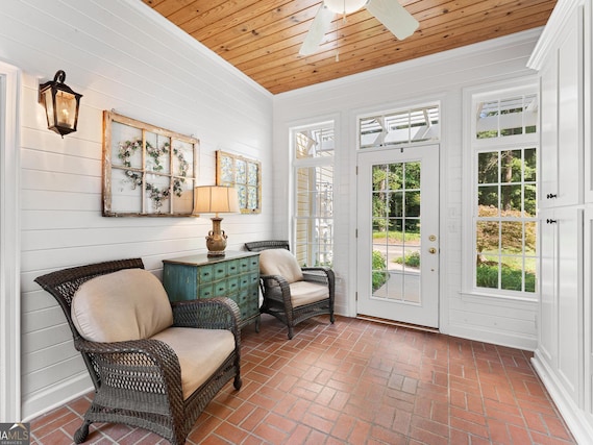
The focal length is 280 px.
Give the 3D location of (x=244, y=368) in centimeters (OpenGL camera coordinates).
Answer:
(-45, -126, -243)

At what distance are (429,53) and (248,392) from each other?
3.83 m

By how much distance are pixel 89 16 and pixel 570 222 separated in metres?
3.64

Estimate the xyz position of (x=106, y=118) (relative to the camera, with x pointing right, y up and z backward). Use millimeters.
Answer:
(-1454, 800, -2163)

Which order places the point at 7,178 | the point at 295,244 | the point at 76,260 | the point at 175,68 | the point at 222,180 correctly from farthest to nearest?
the point at 295,244
the point at 222,180
the point at 175,68
the point at 76,260
the point at 7,178

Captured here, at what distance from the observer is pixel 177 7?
2424 mm

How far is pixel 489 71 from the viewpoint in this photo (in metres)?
2.96

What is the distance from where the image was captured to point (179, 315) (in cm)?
217

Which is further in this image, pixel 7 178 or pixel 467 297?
pixel 467 297

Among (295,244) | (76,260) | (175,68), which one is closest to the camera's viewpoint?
(76,260)

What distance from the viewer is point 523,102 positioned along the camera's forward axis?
292 centimetres

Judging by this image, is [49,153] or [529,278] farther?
[529,278]

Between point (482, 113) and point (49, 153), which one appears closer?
point (49, 153)

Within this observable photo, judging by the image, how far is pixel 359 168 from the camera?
12.0 ft

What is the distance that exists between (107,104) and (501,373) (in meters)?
3.86

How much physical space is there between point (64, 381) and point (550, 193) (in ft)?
12.6

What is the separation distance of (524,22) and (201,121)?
3.28 metres

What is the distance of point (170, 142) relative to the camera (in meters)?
2.66

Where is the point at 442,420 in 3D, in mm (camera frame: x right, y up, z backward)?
(935, -1268, -1802)

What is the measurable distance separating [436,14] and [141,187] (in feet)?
9.86

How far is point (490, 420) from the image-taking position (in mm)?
1805

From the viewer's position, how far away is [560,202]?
1953mm

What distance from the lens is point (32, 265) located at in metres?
1.81
